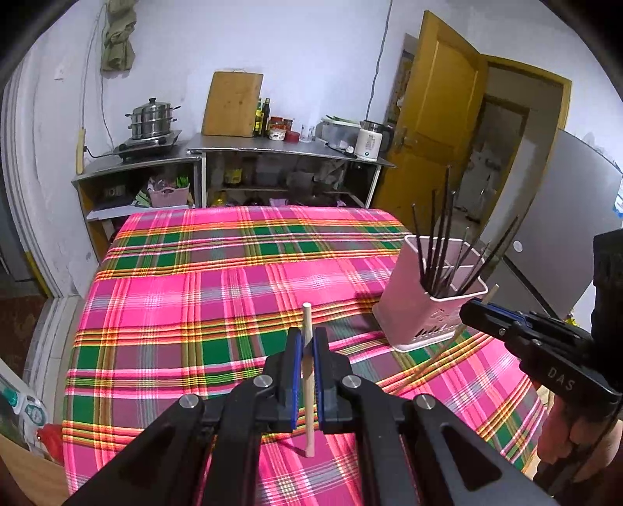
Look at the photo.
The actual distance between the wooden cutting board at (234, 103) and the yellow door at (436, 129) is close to 139.0 cm.
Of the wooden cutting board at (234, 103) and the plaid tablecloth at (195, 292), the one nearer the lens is the plaid tablecloth.
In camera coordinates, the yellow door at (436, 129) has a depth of 131.9 cm.
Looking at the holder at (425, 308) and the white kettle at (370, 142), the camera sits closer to the holder.
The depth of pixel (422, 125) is 127.4 cm.
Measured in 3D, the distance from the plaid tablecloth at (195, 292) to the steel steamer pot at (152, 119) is 112.9 cm.
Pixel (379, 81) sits 130.2 cm from the camera.
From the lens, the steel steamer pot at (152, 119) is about 83.2 cm away.
